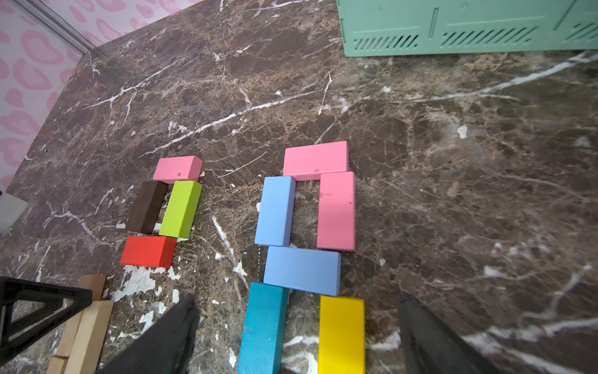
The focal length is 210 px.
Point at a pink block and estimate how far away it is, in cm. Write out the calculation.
Location: (337, 183)
Edges: (336, 172), (336, 249)
Apparent size = 249 − 172 = 77 px
Physical size ≈ 6.0 cm
Distance = focal length × physical size / apparent size = 210 × 6.0 / 77 = 16.4 cm
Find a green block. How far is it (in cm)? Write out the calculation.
Location: (181, 208)
Edges: (167, 205), (195, 213)
Apparent size = √((195 − 167)² + (213 − 205)²) = 29 px
Physical size ≈ 3.4 cm
Distance = focal length × physical size / apparent size = 210 × 3.4 / 29 = 24.6 cm
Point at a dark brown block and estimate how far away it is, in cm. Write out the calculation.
Location: (152, 191)
Edges: (135, 202), (159, 211)
Apparent size = √((159 − 135)² + (211 − 202)²) = 26 px
Physical size ≈ 3.3 cm
Distance = focal length × physical size / apparent size = 210 × 3.3 / 26 = 26.7 cm
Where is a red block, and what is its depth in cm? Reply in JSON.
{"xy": [148, 251], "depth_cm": 22.8}
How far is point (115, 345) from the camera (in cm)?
22.0
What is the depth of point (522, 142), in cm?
15.5
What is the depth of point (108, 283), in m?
0.25
